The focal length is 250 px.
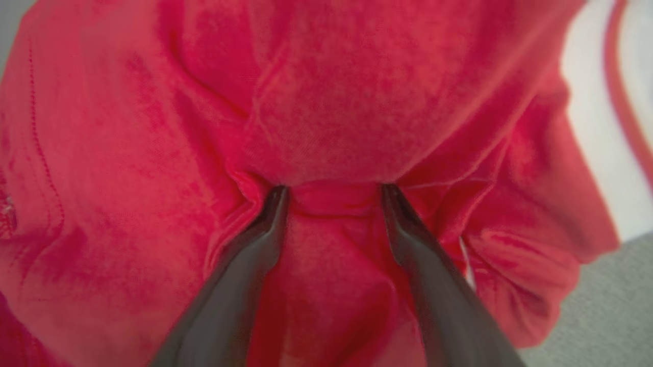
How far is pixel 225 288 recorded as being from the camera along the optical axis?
0.062 meters

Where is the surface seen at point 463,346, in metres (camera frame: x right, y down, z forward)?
(0.029, 0.036, 0.051)

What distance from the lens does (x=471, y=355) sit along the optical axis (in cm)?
4.9

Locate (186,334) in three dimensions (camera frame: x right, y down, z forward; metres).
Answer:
(-0.029, 0.034, 0.051)

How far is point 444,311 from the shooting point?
5.8cm

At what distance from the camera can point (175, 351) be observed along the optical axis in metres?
0.048

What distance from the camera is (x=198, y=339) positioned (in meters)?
0.052

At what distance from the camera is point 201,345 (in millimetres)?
51

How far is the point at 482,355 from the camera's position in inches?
1.90

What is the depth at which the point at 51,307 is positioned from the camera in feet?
0.333

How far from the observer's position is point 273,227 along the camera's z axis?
3.20 inches
